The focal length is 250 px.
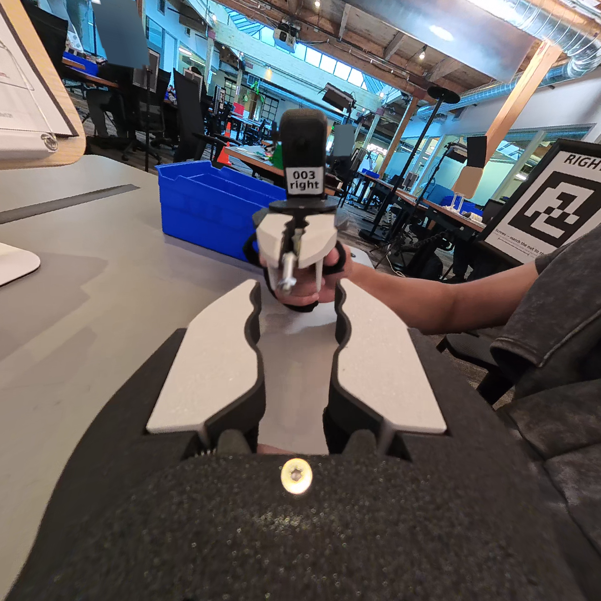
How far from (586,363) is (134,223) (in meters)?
0.644

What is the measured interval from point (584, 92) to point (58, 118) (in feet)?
20.102

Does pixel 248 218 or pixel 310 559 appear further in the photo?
pixel 248 218

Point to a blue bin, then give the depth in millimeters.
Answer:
(208, 208), 389 millimeters

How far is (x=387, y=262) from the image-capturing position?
330.6cm

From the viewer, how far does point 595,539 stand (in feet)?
0.611

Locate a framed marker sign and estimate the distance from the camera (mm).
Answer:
(552,201), 648 mm

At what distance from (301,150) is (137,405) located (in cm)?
25.9

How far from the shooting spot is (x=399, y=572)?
1.50 inches

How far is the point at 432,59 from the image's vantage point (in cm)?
496.4

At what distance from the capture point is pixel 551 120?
395.2 centimetres

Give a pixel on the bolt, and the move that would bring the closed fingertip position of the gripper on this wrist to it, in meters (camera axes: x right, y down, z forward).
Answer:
(290,260), offset (-0.006, -0.017, 0.024)

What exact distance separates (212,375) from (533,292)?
42.7cm

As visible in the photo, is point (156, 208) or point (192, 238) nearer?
point (192, 238)

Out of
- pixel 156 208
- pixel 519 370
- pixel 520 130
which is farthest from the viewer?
pixel 520 130

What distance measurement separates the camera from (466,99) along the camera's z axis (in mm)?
4803

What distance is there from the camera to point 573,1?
2.524 meters

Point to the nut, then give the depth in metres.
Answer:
(286, 281), 0.161 metres

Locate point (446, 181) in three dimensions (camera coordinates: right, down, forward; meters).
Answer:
(1.920, -1.562, 3.315)

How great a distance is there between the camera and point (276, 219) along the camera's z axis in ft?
0.745

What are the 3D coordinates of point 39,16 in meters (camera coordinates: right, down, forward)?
(-1.786, -1.943, 1.724)
